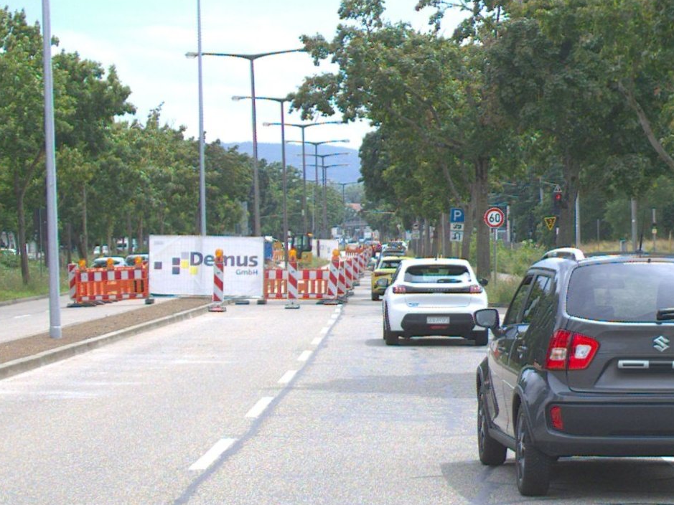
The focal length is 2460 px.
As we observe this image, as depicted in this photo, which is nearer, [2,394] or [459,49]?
[2,394]

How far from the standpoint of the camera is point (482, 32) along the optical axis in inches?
3087

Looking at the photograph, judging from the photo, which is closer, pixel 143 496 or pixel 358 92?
pixel 143 496

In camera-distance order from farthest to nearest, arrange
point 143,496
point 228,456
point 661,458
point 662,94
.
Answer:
1. point 662,94
2. point 228,456
3. point 143,496
4. point 661,458

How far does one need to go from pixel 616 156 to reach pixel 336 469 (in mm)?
49590

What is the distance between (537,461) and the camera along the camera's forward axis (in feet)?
56.2

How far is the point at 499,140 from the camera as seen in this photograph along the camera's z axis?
78.7m

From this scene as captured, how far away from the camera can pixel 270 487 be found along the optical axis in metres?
16.2

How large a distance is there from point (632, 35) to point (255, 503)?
131ft

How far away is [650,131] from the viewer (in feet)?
216

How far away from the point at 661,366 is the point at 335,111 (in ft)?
215

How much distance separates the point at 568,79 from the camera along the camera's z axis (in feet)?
213

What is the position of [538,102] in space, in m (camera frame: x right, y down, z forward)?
(5.42, -4.00, 66.00)

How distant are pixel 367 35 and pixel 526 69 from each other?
46.2 ft

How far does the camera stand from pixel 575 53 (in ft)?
212

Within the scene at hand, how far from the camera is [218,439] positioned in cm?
2037

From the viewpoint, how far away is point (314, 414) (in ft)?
76.6

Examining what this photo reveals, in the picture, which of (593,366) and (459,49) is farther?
(459,49)

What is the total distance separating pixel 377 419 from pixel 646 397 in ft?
29.0

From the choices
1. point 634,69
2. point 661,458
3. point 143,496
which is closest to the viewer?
point 661,458

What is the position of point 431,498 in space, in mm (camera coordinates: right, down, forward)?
(594, 1549, 15583)

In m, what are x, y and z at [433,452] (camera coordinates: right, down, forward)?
(0.75, 1.54, 18.96)

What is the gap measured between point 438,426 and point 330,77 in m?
57.5
